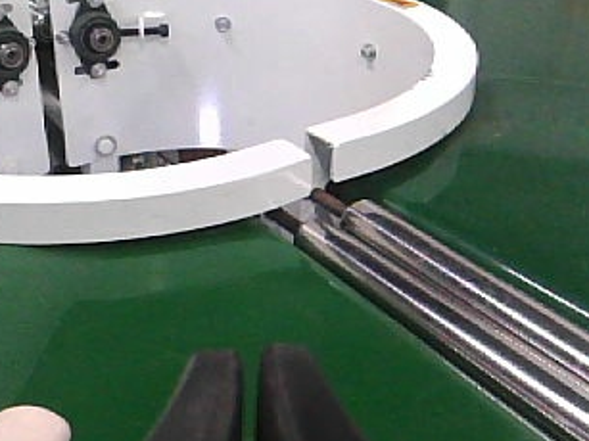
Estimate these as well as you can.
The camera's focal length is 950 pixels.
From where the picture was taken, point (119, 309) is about 0.567 m away.
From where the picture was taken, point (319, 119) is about 1.101 m away.
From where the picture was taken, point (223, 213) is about 0.644 m away.
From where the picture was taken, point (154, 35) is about 1.121 m away.
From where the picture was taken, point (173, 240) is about 0.638 m away.
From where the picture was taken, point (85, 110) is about 1.141 m away.
